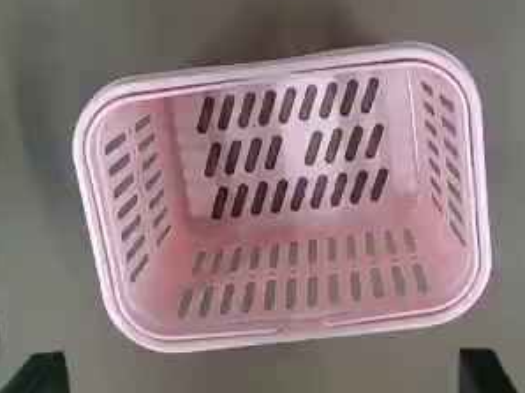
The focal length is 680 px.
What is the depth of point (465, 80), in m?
0.45
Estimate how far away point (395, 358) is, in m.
0.65
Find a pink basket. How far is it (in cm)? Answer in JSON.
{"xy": [282, 200], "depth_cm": 62.5}
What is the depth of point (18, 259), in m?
0.65
